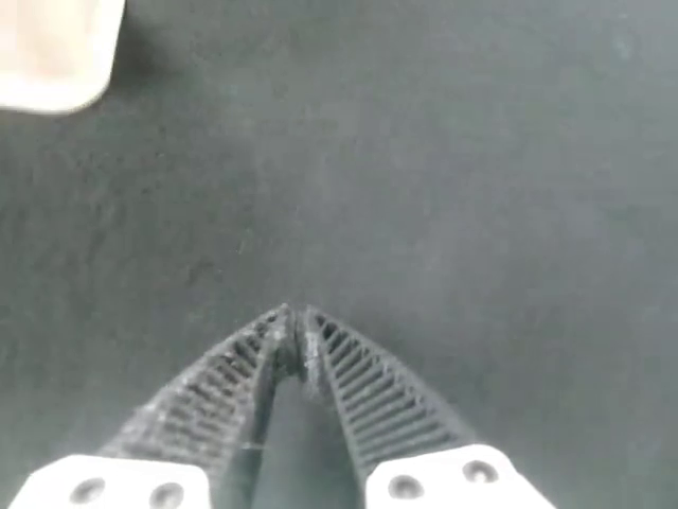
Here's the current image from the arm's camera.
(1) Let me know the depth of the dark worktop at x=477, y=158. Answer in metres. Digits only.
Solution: 0.207
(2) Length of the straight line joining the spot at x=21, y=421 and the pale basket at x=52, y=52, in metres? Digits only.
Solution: 0.130
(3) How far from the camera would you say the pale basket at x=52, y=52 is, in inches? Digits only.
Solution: 7.0
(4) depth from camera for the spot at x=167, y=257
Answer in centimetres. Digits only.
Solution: 17.1
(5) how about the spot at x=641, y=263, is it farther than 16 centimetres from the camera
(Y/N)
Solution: Y
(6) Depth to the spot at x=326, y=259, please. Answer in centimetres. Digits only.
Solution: 18.1
